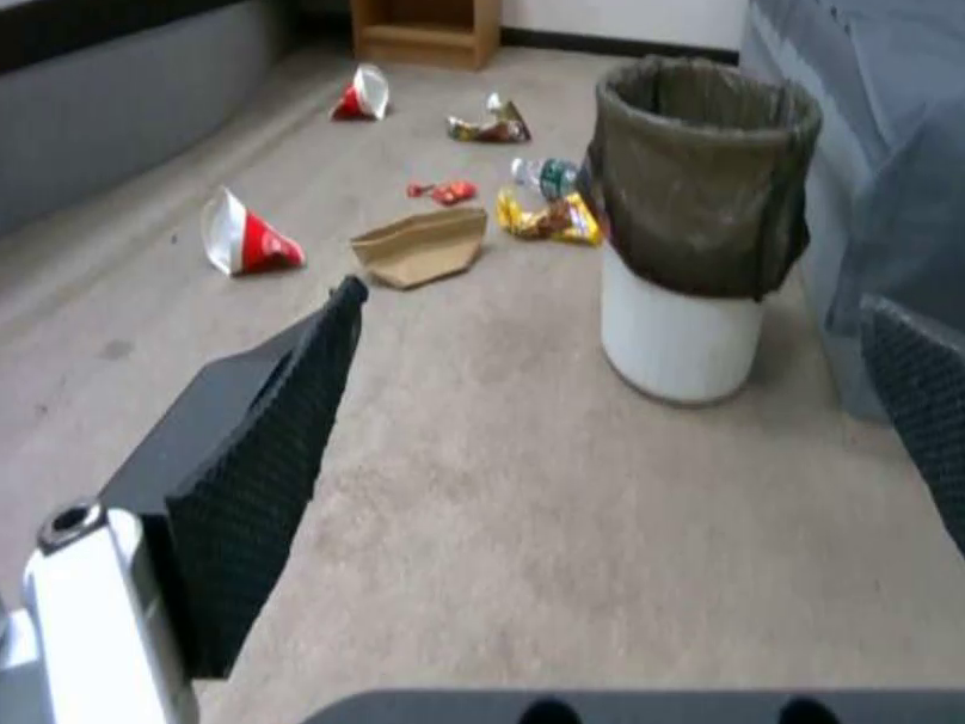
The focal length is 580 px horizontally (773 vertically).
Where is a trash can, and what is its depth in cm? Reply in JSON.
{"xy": [693, 179], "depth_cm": 57.2}
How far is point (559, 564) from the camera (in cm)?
51.4
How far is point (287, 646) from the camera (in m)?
0.445
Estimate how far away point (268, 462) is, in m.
0.084
